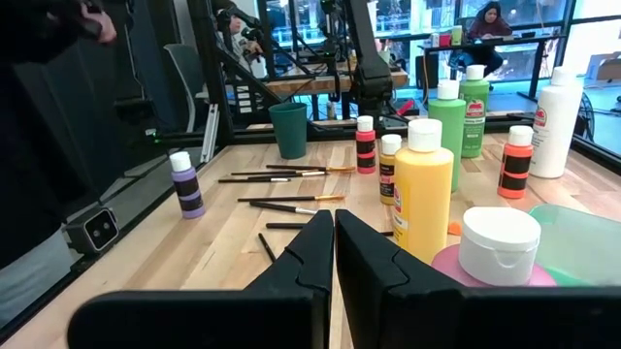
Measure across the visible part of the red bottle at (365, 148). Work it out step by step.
Actual size ≈ 10.1 cm
Edges: (365, 116), (365, 173)
Apparent size = 173 - 116 = 57 px
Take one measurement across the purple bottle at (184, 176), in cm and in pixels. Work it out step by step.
Actual size ≈ 10.4 cm
Edges: (178, 152), (195, 218)
Apparent size = sqrt((195 - 178)^2 + (218 - 152)^2) = 68 px
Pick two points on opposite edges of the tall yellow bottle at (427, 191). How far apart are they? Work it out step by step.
Actual size ≈ 4.7 cm
Edges: (394, 190), (450, 192)
Apparent size = sqrt((450 - 394)^2 + (192 - 190)^2) = 56 px
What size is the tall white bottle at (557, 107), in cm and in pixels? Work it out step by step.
Actual size ≈ 16.0 cm
Edges: (541, 176), (567, 69)
Apparent size = sqrt((567 - 541)^2 + (176 - 69)^2) = 110 px
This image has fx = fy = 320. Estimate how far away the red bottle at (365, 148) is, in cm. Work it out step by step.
Distance = focal length * actual size / apparent size = 320 * 10.1 / 57 = 56.7 cm
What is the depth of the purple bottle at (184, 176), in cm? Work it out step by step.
Distance = focal length * actual size / apparent size = 320 * 10.4 / 68 = 48.9 cm
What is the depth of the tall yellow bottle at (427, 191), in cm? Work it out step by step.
Distance = focal length * actual size / apparent size = 320 * 4.7 / 56 = 26.9 cm
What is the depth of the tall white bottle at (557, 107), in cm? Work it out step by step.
Distance = focal length * actual size / apparent size = 320 * 16.0 / 110 = 46.5 cm
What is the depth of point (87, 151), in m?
2.271
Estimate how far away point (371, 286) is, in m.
0.068
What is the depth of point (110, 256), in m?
0.409
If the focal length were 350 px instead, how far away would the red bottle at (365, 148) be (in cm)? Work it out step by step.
Distance = focal length * actual size / apparent size = 350 * 10.1 / 57 = 62.0 cm
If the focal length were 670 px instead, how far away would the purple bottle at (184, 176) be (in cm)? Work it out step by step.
Distance = focal length * actual size / apparent size = 670 * 10.4 / 68 = 102.5 cm
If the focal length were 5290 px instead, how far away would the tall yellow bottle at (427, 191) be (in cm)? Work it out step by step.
Distance = focal length * actual size / apparent size = 5290 * 4.7 / 56 = 444.0 cm
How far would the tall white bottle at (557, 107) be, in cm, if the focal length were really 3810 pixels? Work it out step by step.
Distance = focal length * actual size / apparent size = 3810 * 16.0 / 110 = 554.2 cm
